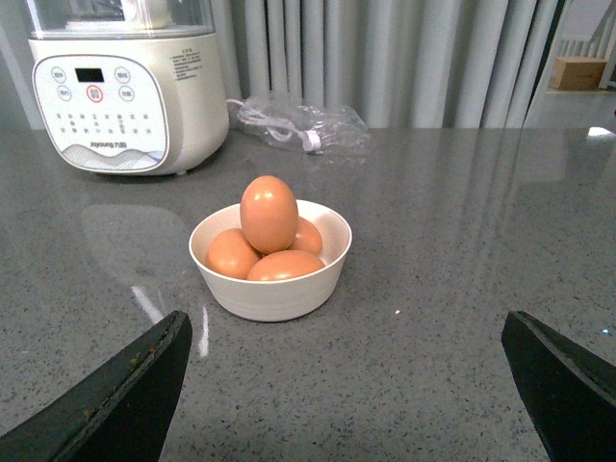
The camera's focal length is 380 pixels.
foreground pick, the egg at (268, 213) vs point (216, 42)	egg at (268, 213)
point (581, 376) camera depth (cm)	7
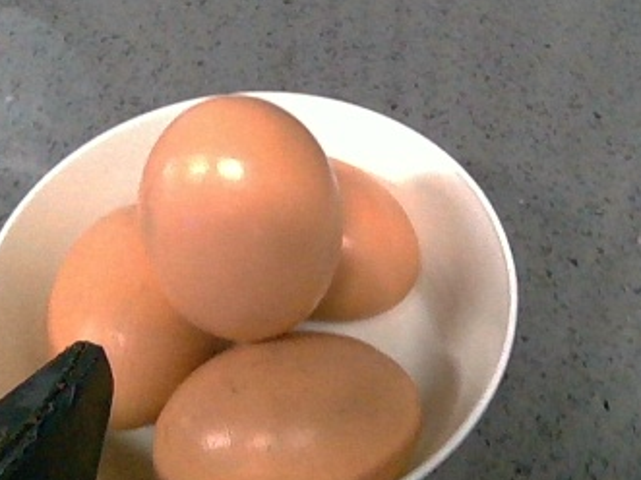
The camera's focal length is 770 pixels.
foreground pick, the white bowl at (469, 221) vs the top egg at (241, 211)	top egg
point (500, 450) camera depth (cm)	19
